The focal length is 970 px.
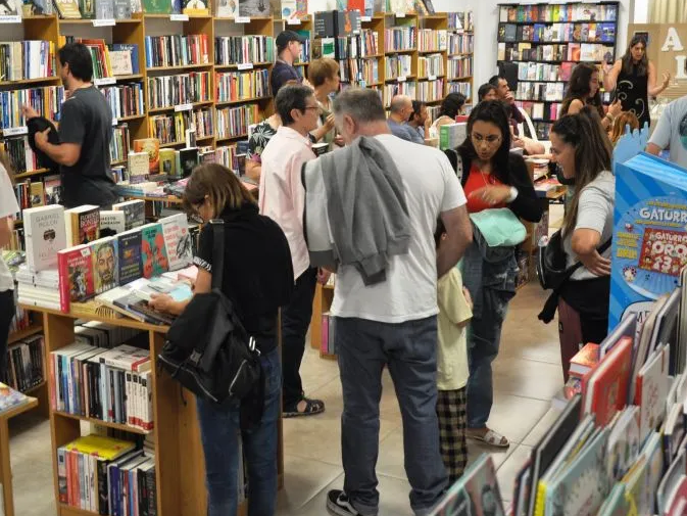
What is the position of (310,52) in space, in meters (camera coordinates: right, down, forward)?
(-0.33, -2.07, 9.79)

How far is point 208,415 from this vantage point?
3189 mm

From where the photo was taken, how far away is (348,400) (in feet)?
11.7

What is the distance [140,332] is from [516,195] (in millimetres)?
1690

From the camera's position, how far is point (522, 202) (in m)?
4.20

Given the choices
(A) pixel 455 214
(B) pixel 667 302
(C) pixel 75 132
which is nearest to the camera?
(B) pixel 667 302

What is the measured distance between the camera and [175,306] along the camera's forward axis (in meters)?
3.42

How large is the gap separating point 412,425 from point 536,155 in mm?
4741

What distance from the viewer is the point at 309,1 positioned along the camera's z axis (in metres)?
10.3

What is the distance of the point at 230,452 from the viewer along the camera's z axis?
3.24 meters

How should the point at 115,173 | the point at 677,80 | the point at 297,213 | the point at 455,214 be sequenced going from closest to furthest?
the point at 455,214 < the point at 297,213 < the point at 115,173 < the point at 677,80

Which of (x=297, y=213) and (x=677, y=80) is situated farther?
(x=677, y=80)

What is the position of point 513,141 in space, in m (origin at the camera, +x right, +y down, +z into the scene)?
(1.34, -0.91, 7.65)

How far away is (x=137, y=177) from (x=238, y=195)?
330 centimetres

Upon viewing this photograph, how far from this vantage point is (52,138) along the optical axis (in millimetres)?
5666

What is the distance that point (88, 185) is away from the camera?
5.55 metres

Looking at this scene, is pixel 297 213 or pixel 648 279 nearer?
pixel 648 279

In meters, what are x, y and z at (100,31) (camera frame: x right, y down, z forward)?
(-1.93, -1.80, 7.64)

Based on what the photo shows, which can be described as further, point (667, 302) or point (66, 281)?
point (66, 281)

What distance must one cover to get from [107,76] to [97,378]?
13.5ft

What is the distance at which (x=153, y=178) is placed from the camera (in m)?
6.34

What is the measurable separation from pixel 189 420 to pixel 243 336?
65 centimetres

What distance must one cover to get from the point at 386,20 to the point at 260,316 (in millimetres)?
9277
